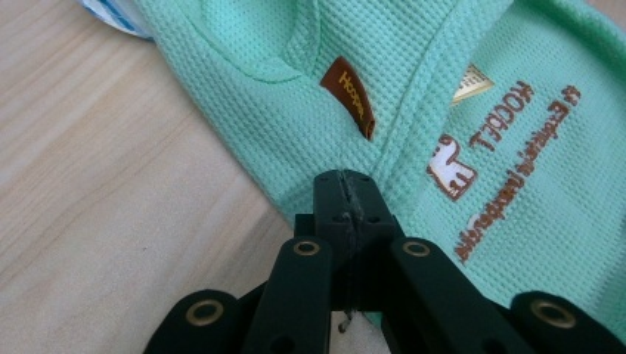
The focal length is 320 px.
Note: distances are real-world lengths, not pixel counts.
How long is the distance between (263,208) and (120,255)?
48 mm

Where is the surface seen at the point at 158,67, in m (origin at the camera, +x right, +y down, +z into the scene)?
(-0.060, -0.043, 0.124)

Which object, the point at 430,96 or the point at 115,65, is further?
the point at 115,65

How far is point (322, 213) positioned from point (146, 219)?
2.52 inches

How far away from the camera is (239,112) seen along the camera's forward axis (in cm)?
9.6

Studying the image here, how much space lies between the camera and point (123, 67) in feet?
0.40

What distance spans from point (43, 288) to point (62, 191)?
0.03m

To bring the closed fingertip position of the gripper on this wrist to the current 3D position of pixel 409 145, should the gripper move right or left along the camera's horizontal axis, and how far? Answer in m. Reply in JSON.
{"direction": "right", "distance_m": 0.018}

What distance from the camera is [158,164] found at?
4.40 inches

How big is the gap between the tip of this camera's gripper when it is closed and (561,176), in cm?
9.0

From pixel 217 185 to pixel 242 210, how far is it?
1.3 centimetres

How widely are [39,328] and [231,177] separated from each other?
7.0 cm

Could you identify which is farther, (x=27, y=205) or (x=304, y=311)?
(x=27, y=205)

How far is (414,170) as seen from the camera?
0.09 m

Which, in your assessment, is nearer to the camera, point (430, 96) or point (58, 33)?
point (430, 96)

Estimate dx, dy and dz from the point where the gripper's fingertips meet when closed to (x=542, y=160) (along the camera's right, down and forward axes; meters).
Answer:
(0.081, -0.013, 0.013)

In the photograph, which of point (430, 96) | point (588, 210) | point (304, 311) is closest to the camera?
point (304, 311)

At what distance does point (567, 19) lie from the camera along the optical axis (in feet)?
0.49

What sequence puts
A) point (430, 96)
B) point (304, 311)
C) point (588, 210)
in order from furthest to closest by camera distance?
1. point (588, 210)
2. point (430, 96)
3. point (304, 311)

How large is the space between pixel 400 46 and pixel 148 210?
97 mm

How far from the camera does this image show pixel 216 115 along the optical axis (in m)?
0.10

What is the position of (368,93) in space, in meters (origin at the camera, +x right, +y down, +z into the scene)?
(0.017, -0.025, 0.096)

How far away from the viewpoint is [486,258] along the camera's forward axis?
0.10 meters

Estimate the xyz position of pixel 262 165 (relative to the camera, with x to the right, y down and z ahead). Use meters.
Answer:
(-0.015, -0.003, 0.095)

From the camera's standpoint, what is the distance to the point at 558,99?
0.441 ft

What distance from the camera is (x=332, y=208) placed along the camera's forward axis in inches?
3.09

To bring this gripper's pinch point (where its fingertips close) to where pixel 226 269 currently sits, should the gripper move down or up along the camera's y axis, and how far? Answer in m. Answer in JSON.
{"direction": "down", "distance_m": 0.023}
